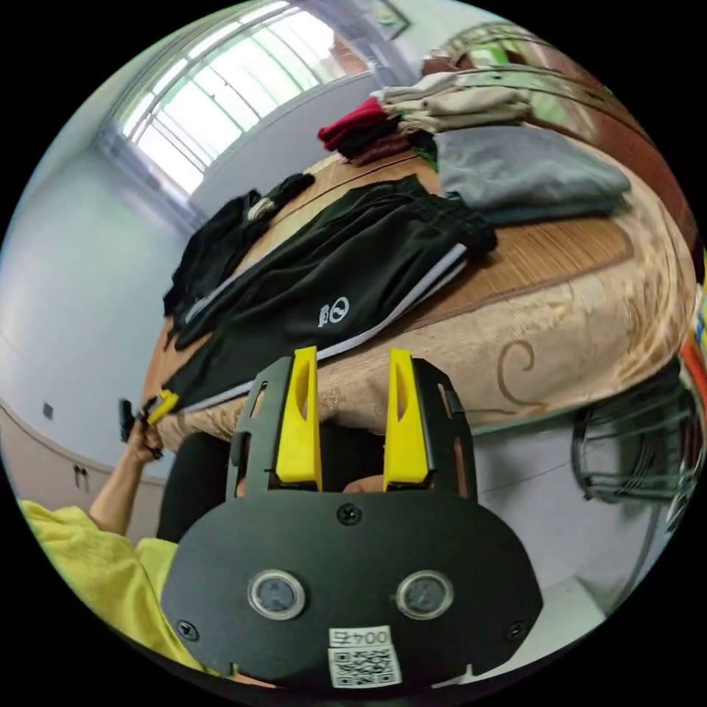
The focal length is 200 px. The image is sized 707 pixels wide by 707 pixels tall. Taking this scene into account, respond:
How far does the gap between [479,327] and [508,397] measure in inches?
3.29

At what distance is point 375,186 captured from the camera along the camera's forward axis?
1.125 ft

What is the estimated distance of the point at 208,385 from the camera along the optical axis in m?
0.382

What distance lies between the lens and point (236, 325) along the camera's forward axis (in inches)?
14.63

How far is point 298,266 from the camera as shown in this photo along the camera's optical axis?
0.349 meters

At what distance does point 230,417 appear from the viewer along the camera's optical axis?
316mm

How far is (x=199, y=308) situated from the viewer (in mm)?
610

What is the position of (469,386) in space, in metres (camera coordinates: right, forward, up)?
(0.115, 0.181, -0.029)

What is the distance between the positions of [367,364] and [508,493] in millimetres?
609

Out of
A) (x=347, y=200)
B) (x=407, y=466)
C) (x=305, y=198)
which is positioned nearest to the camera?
(x=407, y=466)

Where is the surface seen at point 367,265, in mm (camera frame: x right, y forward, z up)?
(19, 242, 114)

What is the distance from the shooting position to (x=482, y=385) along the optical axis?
0.178m

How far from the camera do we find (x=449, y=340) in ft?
0.594

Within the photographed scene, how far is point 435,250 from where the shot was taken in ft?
0.572

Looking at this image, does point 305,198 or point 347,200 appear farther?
point 305,198

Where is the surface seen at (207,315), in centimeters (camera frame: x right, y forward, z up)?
(-43.6, 51.8, 12.4)

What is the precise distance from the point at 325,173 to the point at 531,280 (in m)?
1.011

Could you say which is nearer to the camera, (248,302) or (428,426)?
(428,426)

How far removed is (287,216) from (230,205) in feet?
1.067

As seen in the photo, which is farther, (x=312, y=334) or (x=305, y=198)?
(x=305, y=198)

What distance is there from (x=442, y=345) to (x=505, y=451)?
54.1cm

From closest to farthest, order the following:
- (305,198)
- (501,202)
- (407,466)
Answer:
1. (407,466)
2. (501,202)
3. (305,198)

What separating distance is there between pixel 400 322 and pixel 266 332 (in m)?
0.225
